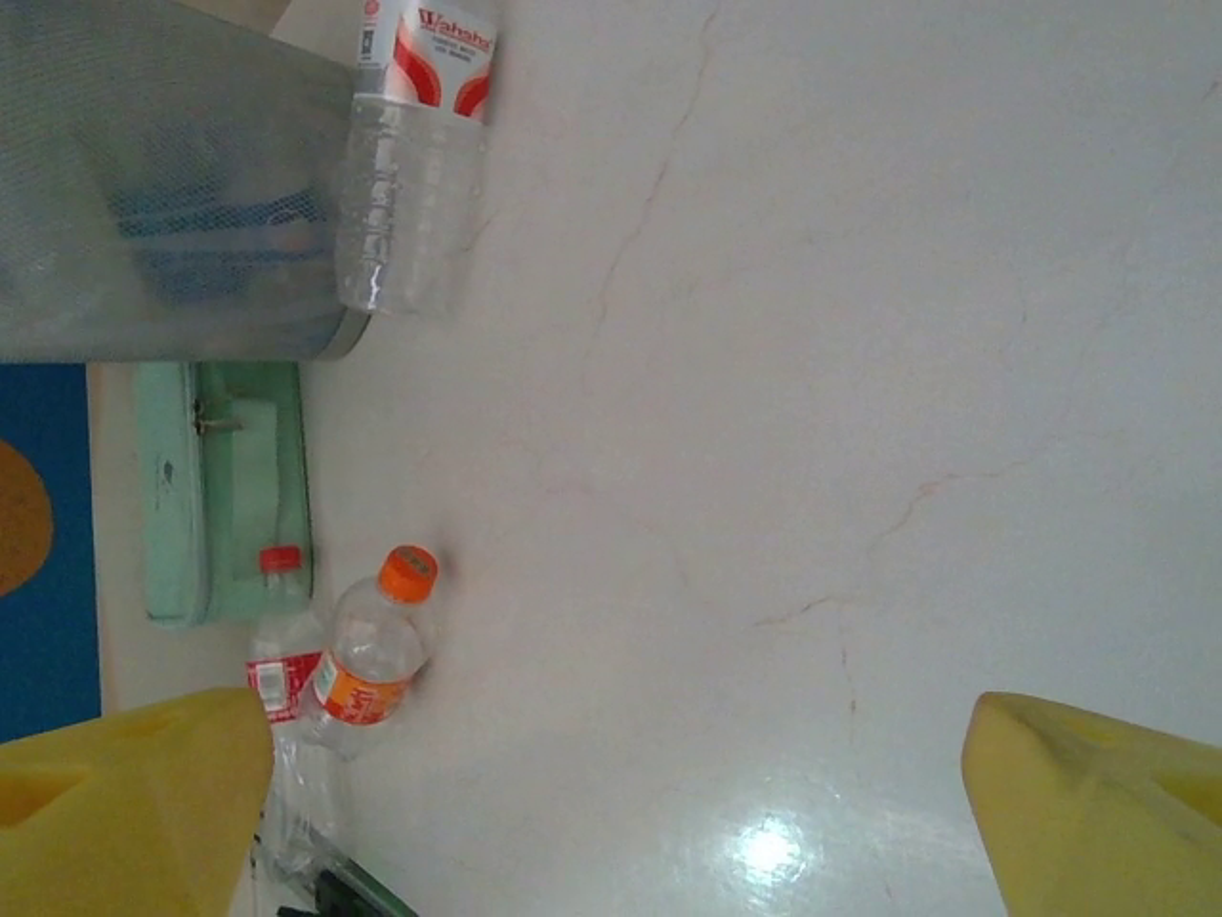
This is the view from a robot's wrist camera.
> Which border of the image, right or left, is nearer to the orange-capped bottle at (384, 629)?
Left
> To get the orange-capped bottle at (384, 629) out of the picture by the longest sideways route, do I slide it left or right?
Right
